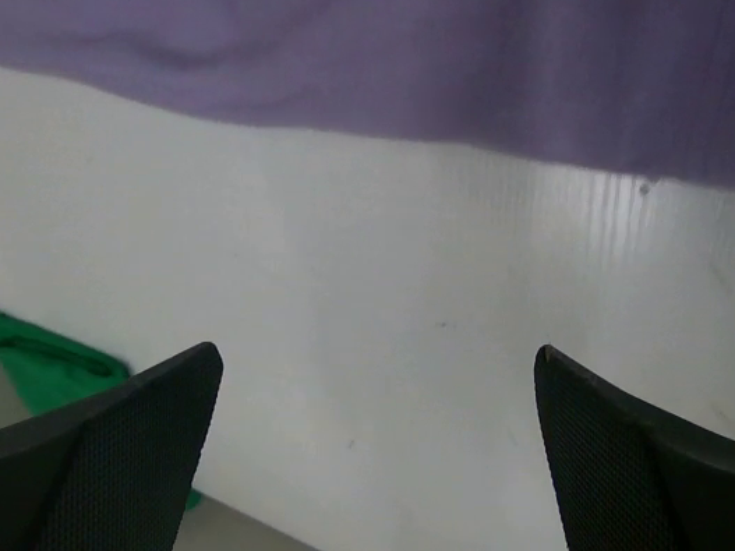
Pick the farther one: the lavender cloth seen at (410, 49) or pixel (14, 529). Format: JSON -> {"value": "lavender cloth seen at (410, 49)"}
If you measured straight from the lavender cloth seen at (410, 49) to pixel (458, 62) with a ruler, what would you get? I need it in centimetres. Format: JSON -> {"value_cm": 2.0}
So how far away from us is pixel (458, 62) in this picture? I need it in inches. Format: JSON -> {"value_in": 8.0}
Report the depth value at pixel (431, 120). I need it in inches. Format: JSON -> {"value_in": 8.7}
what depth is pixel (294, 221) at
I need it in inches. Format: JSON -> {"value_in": 11.5}
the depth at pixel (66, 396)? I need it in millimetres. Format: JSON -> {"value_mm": 533}
